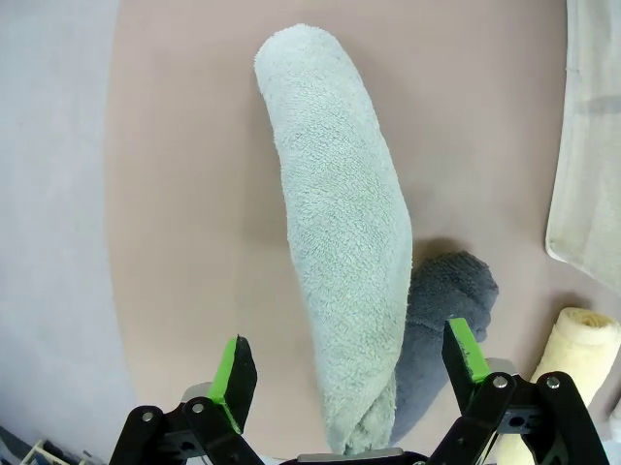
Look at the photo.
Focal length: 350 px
camera to point (132, 440) longer than camera to point (429, 434)?
A: No
B: Yes

A: No

Please tell me the depth of point (497, 39) as seen from the camera.
A: 35.9cm
B: 23.1cm
C: 55.6cm
D: 86.1cm

B: 23.1cm

how far away is point (377, 155) from the camera in this shot
A: 148.6cm
B: 72.4cm
C: 17.2cm
D: 35.2cm

C: 17.2cm

Looking at this photo, what's the depth of point (277, 183)?
A: 47.6cm
B: 28.8cm
C: 78.8cm

B: 28.8cm

Tell me the distance from the viewpoint to point (476, 15).
A: 47.5cm
B: 22.7cm

B: 22.7cm

So how far away from us is point (440, 138) in this picture?
A: 37.8cm
B: 18.4cm
C: 26.4cm

C: 26.4cm

